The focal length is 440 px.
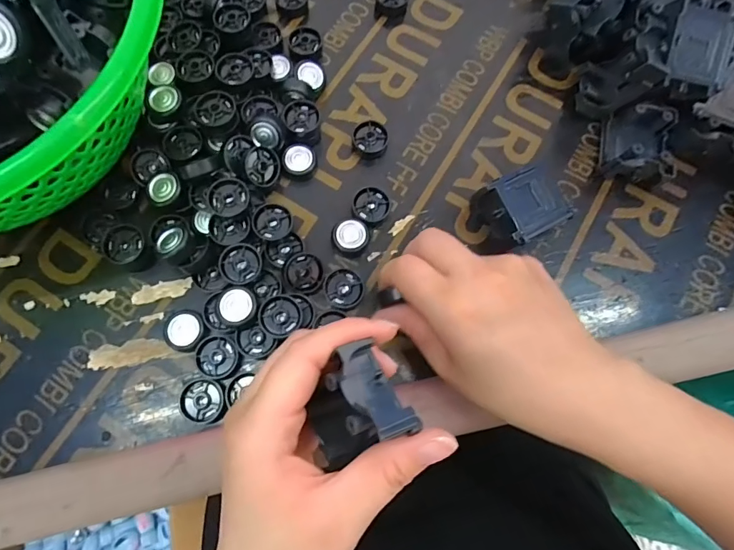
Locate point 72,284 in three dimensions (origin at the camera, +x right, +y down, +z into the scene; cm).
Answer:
(-18.0, 0.6, 25.7)

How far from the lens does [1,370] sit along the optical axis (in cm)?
23.9

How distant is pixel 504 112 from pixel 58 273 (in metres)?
0.313

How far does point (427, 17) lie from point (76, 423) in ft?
1.187

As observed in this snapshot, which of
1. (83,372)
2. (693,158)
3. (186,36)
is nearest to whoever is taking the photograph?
(83,372)

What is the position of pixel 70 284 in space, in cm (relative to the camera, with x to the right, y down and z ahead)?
(-18.2, 0.6, 25.7)

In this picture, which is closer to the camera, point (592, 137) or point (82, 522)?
point (82, 522)

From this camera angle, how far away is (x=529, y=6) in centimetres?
34.4

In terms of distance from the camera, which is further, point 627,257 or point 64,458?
point 627,257

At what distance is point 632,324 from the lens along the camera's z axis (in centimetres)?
27.9

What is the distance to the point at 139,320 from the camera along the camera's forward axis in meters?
0.254

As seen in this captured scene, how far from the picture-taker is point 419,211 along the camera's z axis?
291 millimetres

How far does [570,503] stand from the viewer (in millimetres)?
361

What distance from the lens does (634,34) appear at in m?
0.280

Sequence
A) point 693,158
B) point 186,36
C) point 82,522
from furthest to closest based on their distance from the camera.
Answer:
point 693,158 > point 186,36 > point 82,522

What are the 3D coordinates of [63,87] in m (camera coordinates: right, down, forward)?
(-0.148, -0.091, 0.204)

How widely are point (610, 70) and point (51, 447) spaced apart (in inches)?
16.35

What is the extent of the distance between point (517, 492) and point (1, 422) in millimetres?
362

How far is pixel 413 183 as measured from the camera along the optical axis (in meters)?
0.296

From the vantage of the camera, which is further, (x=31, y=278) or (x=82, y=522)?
(x=31, y=278)

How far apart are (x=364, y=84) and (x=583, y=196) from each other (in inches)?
6.63

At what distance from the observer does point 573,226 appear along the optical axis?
295 millimetres

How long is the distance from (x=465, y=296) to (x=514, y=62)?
8.51 inches
